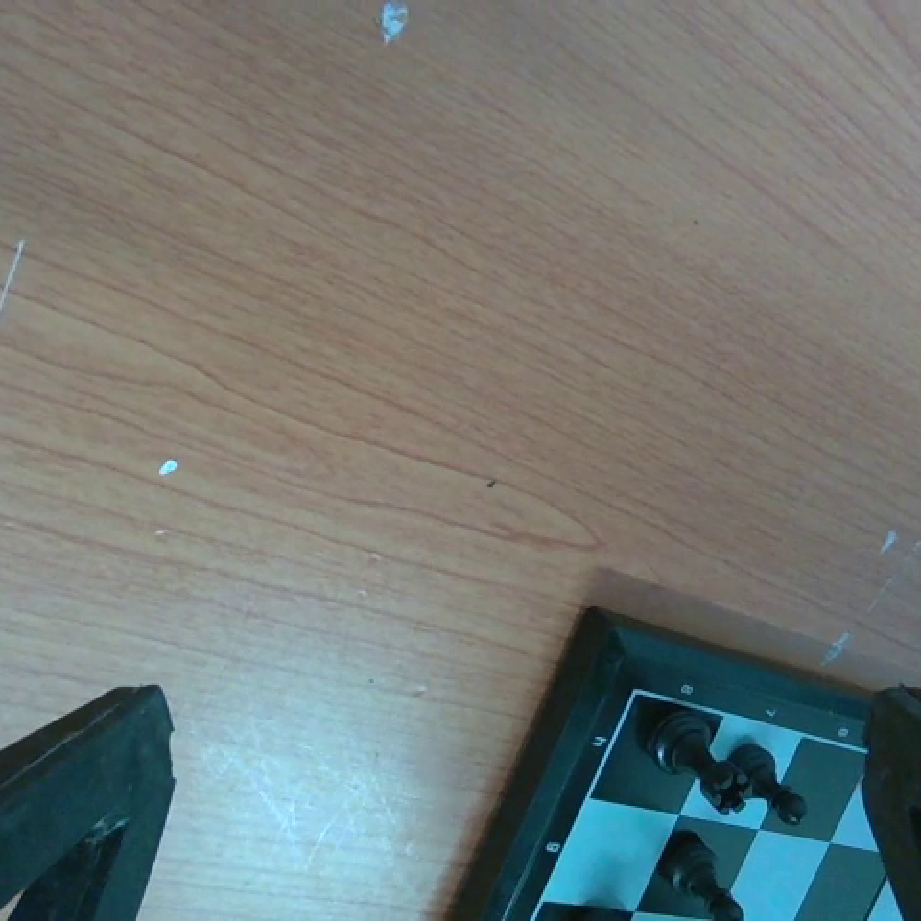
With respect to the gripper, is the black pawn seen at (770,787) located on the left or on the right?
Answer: right
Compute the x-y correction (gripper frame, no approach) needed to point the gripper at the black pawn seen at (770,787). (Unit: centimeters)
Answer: 7.0 cm right, 9.7 cm down
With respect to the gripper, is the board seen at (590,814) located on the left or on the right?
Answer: right
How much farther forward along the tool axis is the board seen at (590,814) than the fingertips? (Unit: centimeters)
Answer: about 7.1 cm
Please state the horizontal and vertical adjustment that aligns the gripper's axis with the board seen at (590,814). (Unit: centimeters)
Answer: 2.0 cm right, 9.9 cm down
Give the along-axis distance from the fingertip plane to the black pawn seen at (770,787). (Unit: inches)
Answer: about 3.1 in
